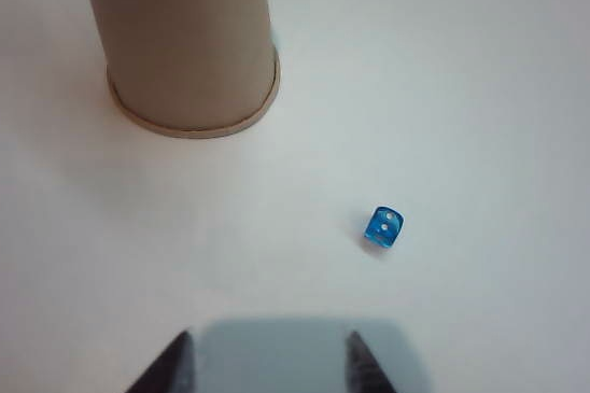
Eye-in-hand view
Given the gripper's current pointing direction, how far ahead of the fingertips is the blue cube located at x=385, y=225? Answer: 80 millimeters
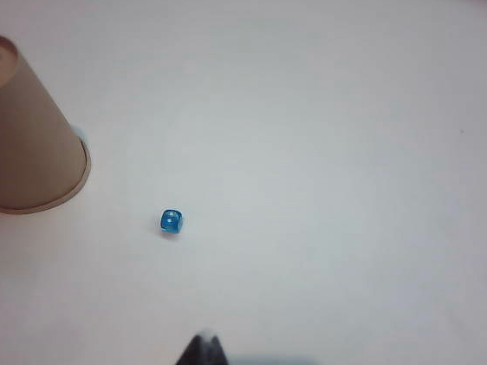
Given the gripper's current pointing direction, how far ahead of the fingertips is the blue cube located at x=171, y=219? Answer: 139 millimeters
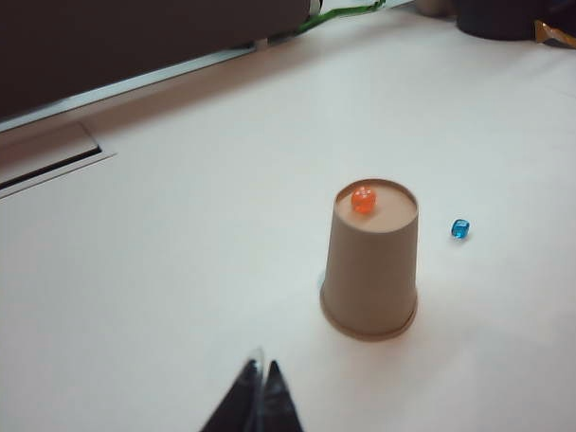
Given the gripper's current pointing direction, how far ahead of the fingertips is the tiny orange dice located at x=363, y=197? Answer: 170 millimeters
